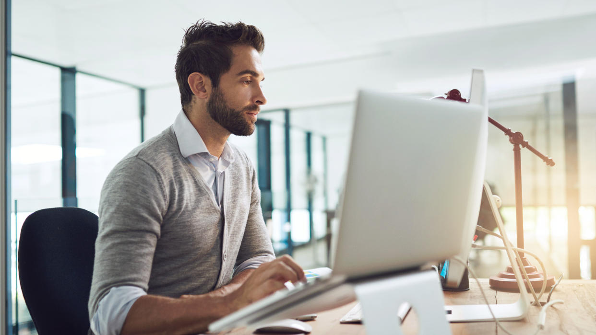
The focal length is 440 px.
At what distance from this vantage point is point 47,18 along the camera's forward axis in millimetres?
2855

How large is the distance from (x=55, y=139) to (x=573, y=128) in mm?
4402

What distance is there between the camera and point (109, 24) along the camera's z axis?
3248mm

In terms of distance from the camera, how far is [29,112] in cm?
262

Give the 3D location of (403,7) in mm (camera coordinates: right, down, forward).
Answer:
(747, -1128, 3102)

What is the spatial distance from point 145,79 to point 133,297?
13.5 ft

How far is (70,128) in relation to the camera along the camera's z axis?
308cm

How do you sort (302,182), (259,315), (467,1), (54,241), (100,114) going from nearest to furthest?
(259,315), (54,241), (467,1), (100,114), (302,182)

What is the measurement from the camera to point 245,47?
1346mm

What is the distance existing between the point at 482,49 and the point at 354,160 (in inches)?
149

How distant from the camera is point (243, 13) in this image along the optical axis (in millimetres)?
3164

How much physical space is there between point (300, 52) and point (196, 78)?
9.47 feet

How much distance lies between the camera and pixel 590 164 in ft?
13.9

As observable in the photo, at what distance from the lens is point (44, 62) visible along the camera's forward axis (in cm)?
288

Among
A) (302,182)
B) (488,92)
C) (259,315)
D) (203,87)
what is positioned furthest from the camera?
(302,182)

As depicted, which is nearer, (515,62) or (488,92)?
(515,62)

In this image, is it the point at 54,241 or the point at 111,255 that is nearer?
the point at 111,255

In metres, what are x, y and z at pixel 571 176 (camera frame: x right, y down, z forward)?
(2.55, 0.08, 4.09)

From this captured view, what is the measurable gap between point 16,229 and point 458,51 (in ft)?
11.8

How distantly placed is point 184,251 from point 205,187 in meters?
0.17

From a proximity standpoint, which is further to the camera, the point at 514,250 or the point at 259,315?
the point at 514,250

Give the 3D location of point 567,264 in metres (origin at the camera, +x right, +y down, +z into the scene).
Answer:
(2.44, 0.88, 3.97)

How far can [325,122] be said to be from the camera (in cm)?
612
